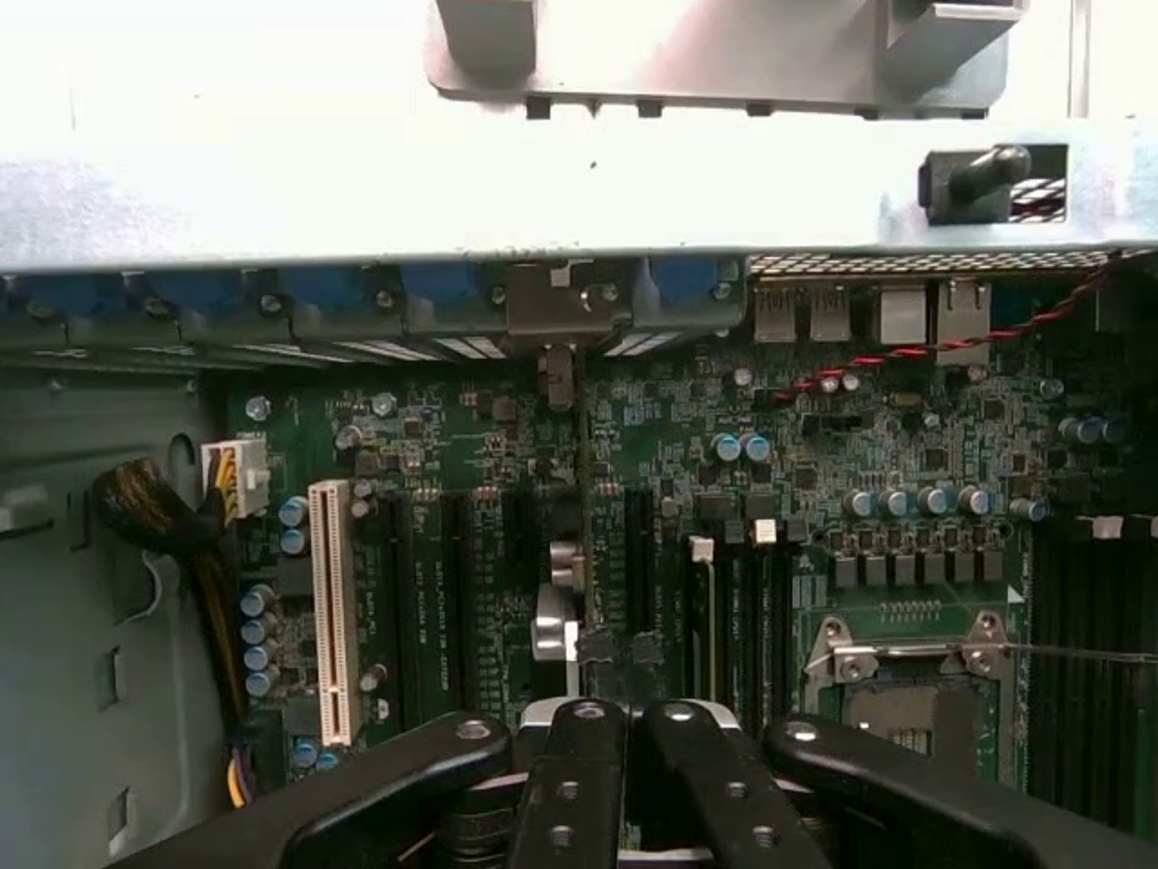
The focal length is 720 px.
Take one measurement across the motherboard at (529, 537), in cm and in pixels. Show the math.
Physical size ≈ 27.7 cm
Opposite edges: (237, 537), (1035, 537)
Size in the image = 1035 - 237 = 798 px
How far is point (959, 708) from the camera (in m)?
0.250
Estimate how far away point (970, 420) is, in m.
0.245
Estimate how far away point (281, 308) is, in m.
0.128
